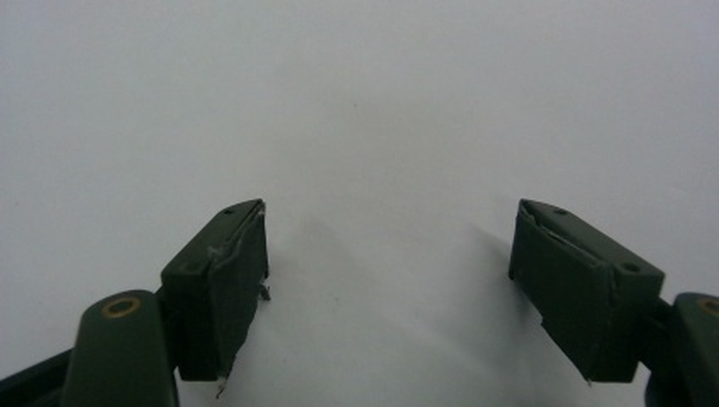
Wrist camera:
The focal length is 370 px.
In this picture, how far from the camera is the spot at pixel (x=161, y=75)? 0.145 metres
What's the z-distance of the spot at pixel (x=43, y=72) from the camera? 0.146 metres
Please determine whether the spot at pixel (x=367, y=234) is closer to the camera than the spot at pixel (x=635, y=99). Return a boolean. True
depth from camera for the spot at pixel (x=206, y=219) 0.114 metres
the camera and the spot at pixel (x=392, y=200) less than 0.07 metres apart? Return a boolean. False
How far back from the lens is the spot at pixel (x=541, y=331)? 0.090 metres
